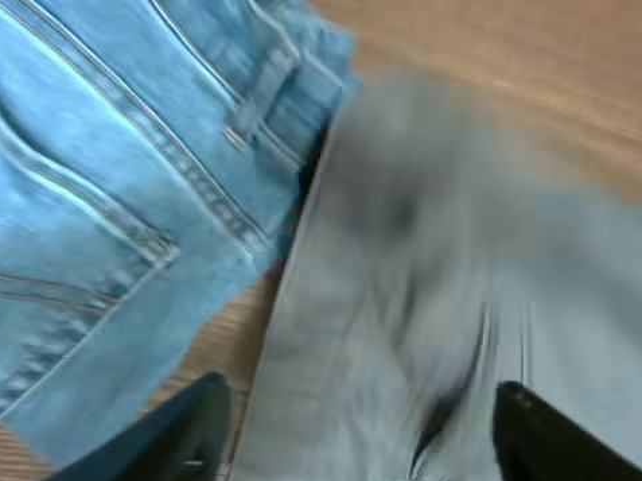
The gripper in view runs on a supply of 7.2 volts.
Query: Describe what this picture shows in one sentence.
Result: A pair of blue jeans lies next to a partly blurred grey piece of fabric on a brown wooden surface.
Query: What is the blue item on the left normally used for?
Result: Wearing on the legs
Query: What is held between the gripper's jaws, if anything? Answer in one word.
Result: Nothing
Query: Teleop check — nudging the hand 0.04 metres forward, would it still be short of the folded jeans at <54, 202>?
Result: Yes
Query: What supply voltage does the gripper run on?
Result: 7.2 volts
